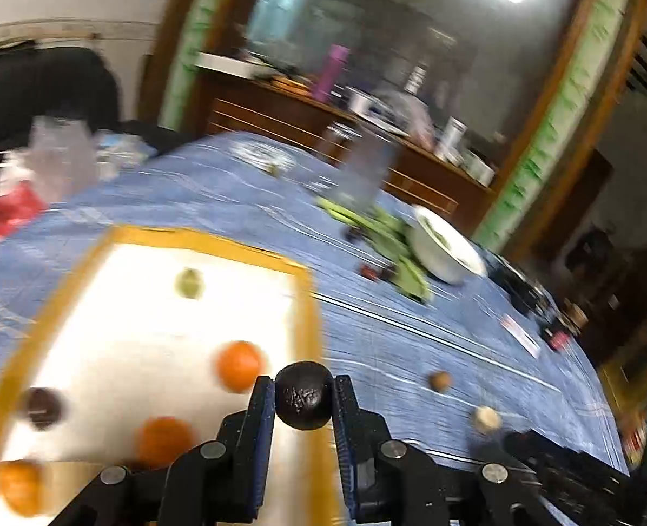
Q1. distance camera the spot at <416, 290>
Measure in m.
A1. about 0.437 m

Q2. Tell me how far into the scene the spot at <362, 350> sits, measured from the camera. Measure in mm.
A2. about 306 mm

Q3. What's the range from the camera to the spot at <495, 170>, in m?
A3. about 1.116 m

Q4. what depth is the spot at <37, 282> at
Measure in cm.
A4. about 19.8 cm

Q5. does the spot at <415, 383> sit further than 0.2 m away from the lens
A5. yes

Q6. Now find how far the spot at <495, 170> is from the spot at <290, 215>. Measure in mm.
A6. about 1001 mm

